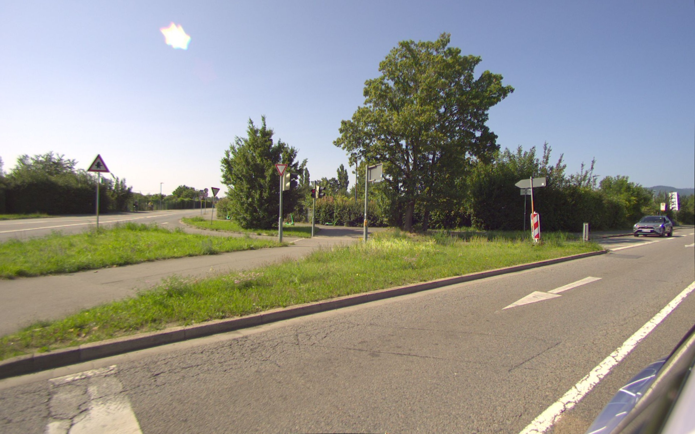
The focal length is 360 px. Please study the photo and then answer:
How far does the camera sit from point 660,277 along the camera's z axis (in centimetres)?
867

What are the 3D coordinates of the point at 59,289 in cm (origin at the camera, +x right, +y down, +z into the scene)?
(-502, 131, 637)

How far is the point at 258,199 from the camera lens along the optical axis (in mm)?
23501

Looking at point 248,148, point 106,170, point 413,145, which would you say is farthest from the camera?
point 248,148

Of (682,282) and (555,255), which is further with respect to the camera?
(555,255)

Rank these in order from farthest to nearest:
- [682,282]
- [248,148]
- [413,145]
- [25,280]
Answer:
[248,148] > [413,145] > [682,282] > [25,280]

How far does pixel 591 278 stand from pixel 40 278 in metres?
12.1

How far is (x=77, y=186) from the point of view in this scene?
139 feet

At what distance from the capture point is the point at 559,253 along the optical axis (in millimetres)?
12712

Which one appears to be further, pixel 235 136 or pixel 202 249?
pixel 235 136

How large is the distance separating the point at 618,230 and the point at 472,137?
19585 millimetres

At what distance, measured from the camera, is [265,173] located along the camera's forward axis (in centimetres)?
2339

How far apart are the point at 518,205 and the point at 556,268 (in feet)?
66.2

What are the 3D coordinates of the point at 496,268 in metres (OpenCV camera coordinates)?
(3.96, 1.38, 9.24)

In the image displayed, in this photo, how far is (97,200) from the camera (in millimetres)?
44276

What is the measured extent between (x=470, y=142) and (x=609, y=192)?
1954 cm

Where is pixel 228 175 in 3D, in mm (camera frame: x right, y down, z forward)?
(-8108, -2570, 25515)

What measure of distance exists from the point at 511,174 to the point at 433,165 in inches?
374

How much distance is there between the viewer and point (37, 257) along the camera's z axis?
8306 mm

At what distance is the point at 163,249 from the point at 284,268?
5.69 m

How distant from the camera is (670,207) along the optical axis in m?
58.0

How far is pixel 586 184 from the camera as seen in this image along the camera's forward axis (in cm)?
3114

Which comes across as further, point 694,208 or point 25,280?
point 694,208
